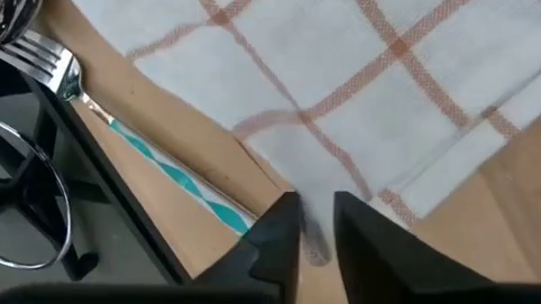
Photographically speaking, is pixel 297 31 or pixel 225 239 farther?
pixel 225 239

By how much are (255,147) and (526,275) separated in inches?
6.50

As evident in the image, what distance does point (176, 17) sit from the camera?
0.642 ft

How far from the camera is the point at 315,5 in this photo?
0.174 metres

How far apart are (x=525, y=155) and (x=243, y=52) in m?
0.151

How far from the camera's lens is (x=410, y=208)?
19.3 cm

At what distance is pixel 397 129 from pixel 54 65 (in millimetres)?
198

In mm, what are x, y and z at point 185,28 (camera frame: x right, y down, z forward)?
(-45, -67, 197)

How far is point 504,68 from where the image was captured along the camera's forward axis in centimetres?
16.1

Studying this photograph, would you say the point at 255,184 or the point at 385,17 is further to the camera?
the point at 255,184

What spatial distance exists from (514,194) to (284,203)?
0.148 metres

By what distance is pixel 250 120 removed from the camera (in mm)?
205

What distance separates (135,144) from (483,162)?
19.5cm

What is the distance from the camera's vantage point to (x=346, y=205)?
9.4 cm

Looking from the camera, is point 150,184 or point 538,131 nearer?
point 538,131

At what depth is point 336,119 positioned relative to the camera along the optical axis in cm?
19.2

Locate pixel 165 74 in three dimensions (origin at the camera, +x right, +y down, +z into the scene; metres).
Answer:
(-0.060, -0.044, 0.209)

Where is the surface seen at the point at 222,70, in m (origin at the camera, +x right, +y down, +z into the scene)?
(-0.026, -0.045, 0.200)

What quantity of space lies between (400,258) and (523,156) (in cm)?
14.7

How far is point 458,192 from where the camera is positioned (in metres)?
0.186

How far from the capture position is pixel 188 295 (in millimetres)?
34
